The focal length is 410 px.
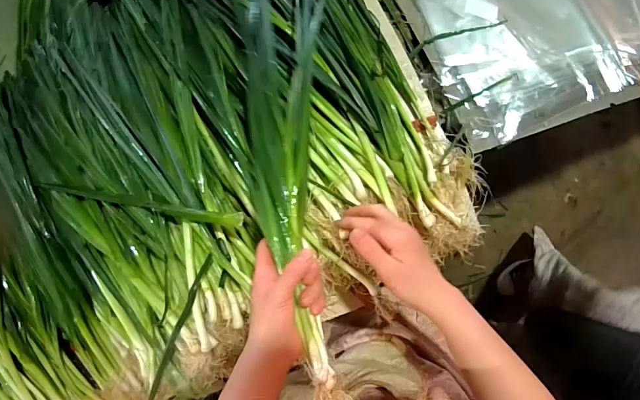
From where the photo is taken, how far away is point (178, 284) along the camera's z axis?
1.612 ft

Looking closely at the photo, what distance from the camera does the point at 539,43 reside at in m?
0.567

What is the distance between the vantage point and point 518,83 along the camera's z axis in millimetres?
566

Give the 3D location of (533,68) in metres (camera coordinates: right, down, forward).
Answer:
(0.342, -0.223, 0.568)

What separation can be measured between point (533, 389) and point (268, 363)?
0.280m

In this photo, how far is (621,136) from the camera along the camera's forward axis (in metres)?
1.320

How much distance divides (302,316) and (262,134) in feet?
0.628

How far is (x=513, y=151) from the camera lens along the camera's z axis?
1.613 meters

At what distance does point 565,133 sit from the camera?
127.3cm

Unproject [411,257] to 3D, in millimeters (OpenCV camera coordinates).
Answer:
(92, 57, 399)

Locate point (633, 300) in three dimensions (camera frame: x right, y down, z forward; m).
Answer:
(0.523, 0.144, 0.508)

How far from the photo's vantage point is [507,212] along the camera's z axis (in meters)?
1.326

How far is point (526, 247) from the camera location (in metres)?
1.267

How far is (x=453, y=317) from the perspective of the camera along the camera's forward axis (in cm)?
38.4

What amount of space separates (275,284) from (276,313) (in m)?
0.027
